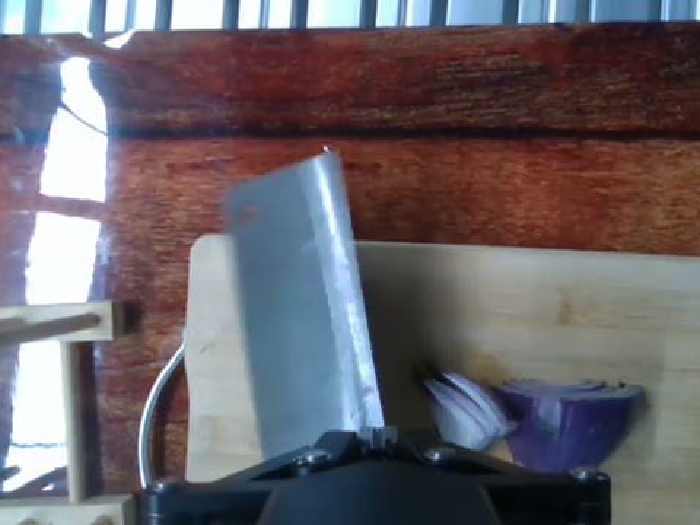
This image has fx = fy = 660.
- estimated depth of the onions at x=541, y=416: 31.5 cm
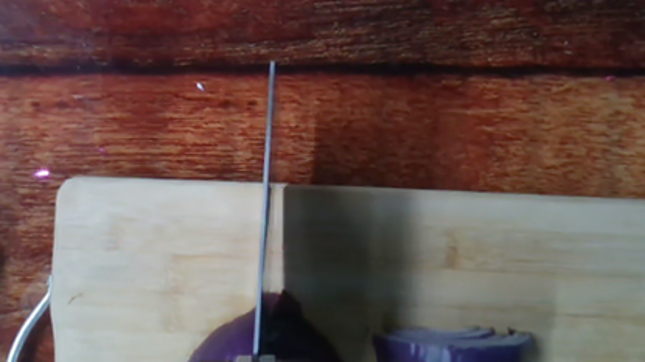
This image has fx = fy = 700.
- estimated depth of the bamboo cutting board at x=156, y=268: 35.6 cm
